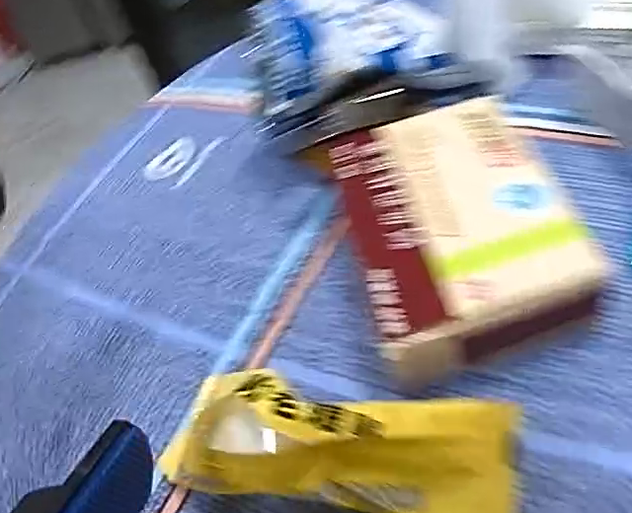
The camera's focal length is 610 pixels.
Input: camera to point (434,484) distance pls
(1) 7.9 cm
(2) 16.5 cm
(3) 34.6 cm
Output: 2
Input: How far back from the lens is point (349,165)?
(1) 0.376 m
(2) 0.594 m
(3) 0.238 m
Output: 3
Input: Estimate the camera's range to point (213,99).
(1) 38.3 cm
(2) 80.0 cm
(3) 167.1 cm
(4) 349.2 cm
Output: 1
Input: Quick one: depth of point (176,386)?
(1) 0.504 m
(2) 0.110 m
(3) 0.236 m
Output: 3
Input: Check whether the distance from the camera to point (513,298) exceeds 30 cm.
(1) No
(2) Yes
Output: 1
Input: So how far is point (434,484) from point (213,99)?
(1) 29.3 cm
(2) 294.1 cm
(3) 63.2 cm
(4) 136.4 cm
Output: 1
